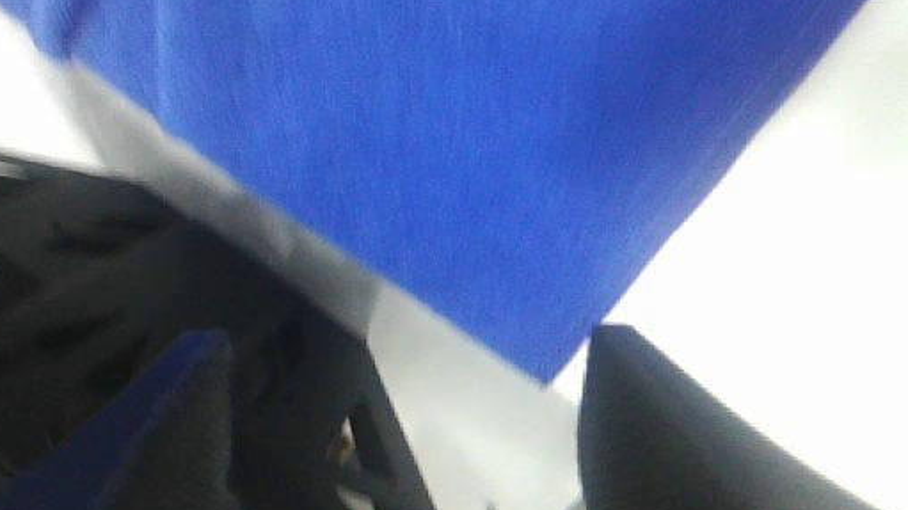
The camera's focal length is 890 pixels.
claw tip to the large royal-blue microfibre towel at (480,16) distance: 8 cm
